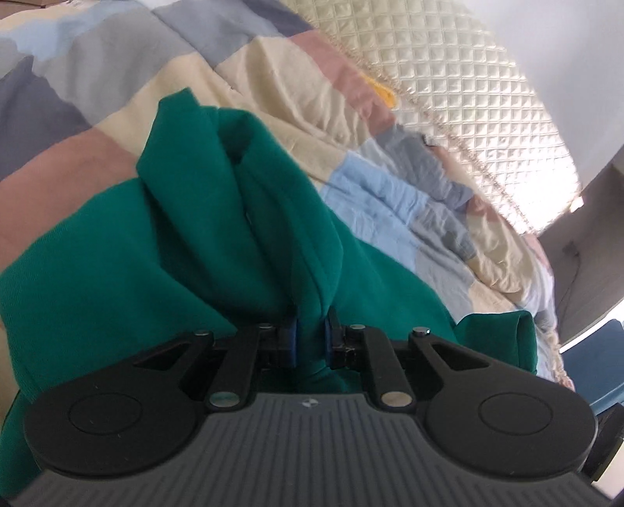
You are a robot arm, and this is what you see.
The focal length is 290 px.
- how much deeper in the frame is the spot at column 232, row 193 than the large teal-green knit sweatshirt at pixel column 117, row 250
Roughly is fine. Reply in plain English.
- Approximately 3 centimetres.
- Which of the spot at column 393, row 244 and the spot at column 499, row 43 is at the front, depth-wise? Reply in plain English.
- It's the spot at column 393, row 244.
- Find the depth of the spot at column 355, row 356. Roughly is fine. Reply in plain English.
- Maybe 9 centimetres.
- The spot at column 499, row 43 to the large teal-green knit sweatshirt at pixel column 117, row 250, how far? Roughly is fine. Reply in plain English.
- ~100 centimetres
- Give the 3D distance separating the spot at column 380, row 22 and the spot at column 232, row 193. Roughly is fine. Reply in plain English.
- Roughly 75 centimetres.
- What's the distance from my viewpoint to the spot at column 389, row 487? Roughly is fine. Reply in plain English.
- Roughly 4 centimetres.
